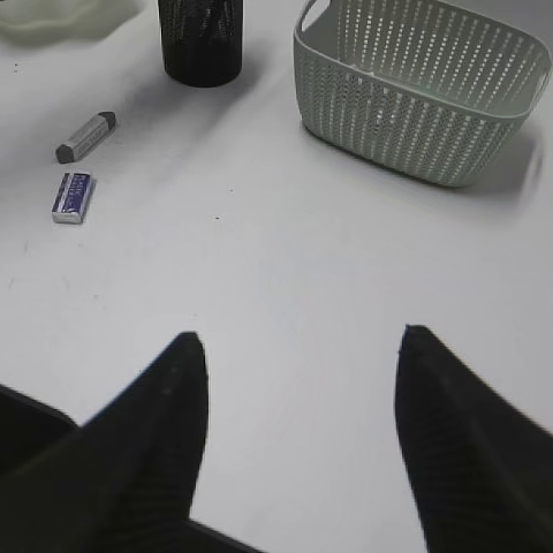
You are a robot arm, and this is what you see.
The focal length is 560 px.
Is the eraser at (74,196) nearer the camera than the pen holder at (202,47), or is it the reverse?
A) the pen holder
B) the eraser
B

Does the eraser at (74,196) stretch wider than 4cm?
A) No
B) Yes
A

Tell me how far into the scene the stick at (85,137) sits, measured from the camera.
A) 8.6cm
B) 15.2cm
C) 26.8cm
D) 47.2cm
D

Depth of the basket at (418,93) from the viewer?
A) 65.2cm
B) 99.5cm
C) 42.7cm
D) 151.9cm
C

